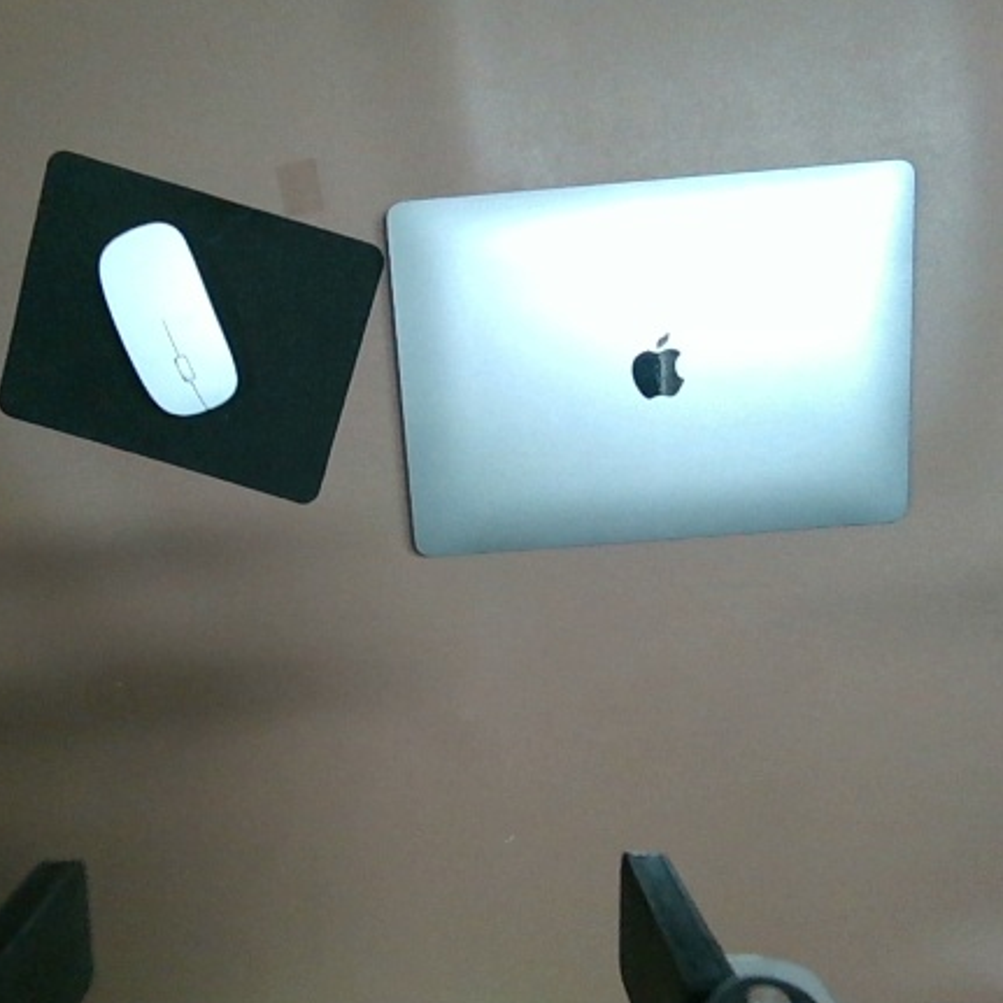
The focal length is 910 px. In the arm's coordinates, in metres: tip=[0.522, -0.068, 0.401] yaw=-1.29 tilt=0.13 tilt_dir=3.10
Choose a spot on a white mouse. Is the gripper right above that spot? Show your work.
White mouse: at (154, 287)
Spot straight below the gripper: (427, 497)
Gap right in the image ≈ -0.155 m
Gap up in the image ≈ 0.128 m
Image right, in the arm's axes = (cos(yaw), sin(yaw)) = (cos(-1.29), sin(-1.29)) = (0.277, -0.961)
Image up, in the arm's axes = (-sin(yaw), cos(yaw)) = (0.961, 0.277)
Move = gap right × image right + gap up × image up = -0.155 × (0.277, -0.961) + 0.128 × (0.961, 0.277) = (0.080, 0.184) m
New position = tip + move = (0.522, -0.068) + (0.080, 0.184) = (0.602, 0.116) m
Length of the move = √(0.080² + 0.184²) = 0.201 m
Lined up (within 0.02 m)? 0.201 ≥ 0.02, so no
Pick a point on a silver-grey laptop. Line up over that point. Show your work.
Silver-grey laptop: at (645, 361)
Spot straight below the gripper: (427, 497)
Gap right in the image ≈ 0.131 m
Gap up in the image ≈ 0.080 m
Image right, in the arm's axes = (cos(yaw), sin(yaw)) = (cos(-1.29), sin(-1.29)) = (0.277, -0.961)
Image up, in the arm's axes = (-sin(yaw), cos(yaw)) = (0.961, 0.277)
Move = gap right × image right + gap up × image up = 0.131 × (0.277, -0.961) + 0.080 × (0.961, 0.277) = (0.113, -0.104) m
New position = tip + move = (0.522, -0.068) + (0.113, -0.104) = (0.635, -0.172) m
Length of the move = √(0.113² + (-0.104)²) = 0.154 m
Lined up already (within 0.02 m)? 0.154 ≥ 0.02, so no
